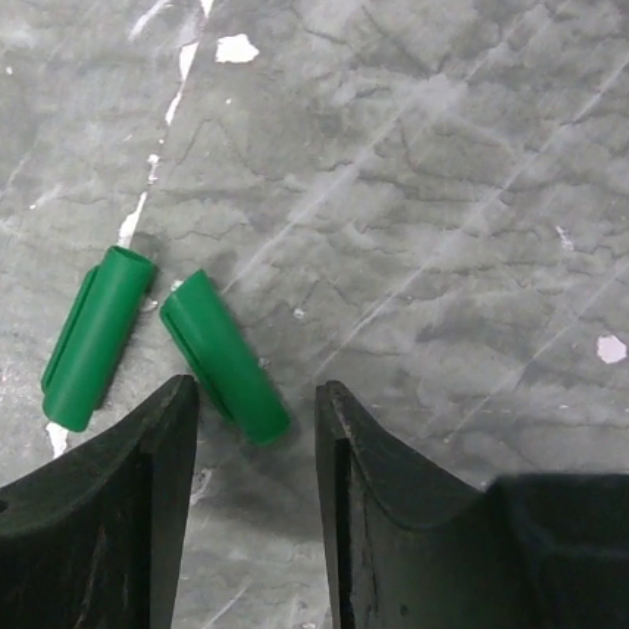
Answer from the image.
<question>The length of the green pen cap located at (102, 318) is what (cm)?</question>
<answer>4.3 centimeters</answer>
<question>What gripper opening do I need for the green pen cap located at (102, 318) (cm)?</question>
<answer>1.5 centimeters</answer>
